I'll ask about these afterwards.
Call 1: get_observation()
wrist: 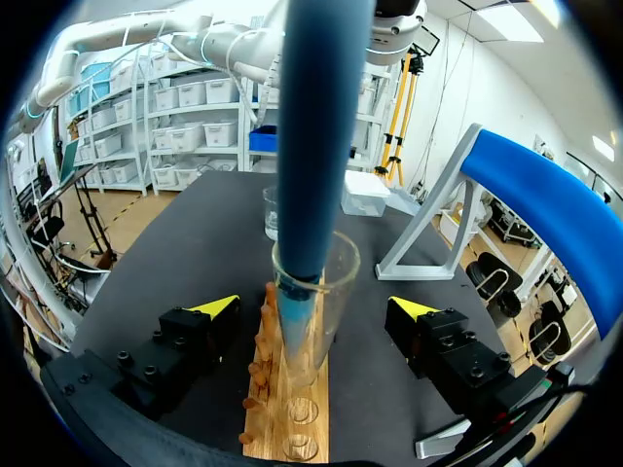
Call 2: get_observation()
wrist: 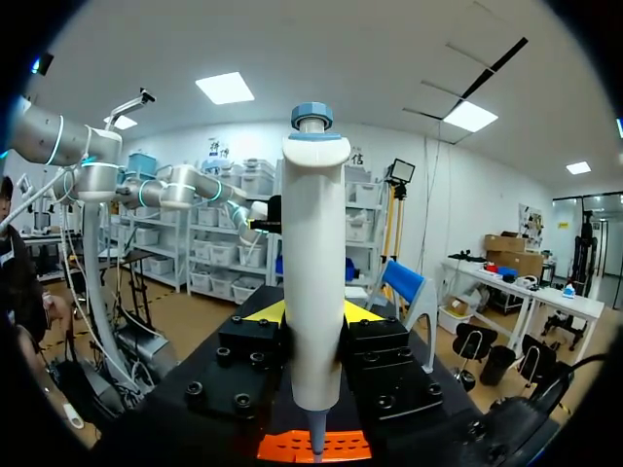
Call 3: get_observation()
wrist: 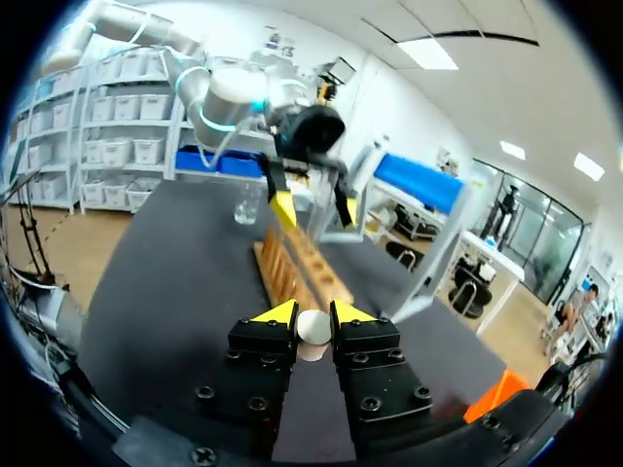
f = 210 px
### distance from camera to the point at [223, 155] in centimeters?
192.2cm

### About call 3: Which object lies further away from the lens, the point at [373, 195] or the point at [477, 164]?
the point at [477, 164]

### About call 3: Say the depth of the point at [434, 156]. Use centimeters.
363.5cm

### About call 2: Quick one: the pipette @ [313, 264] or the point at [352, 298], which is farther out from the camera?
the point at [352, 298]

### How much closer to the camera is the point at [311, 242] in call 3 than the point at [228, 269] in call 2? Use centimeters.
232.3cm

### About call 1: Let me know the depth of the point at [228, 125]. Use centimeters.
153.3cm

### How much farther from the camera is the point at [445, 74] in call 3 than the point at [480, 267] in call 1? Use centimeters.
98.9cm

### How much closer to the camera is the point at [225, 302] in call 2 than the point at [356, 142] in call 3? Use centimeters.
42.5cm

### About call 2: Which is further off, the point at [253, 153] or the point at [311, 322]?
the point at [253, 153]

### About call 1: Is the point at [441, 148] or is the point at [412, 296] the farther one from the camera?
the point at [441, 148]

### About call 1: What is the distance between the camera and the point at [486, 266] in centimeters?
77.0cm

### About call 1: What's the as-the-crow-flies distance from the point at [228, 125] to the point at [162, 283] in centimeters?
170.5cm

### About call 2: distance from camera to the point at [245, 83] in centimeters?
179.9cm

